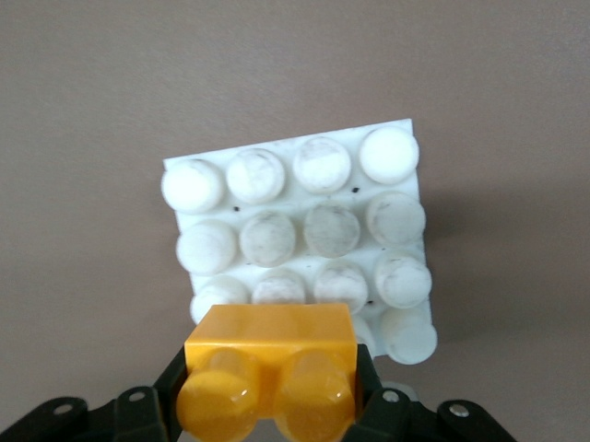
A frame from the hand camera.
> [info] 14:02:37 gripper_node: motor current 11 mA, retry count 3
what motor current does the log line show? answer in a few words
11 mA
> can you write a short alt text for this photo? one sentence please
a gripper holds a toy block above a studded square piece on a plain surface.
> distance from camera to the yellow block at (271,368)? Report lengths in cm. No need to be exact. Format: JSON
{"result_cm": 13}
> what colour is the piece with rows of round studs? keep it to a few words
white
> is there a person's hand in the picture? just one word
no
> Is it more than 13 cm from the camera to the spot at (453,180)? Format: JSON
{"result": true}
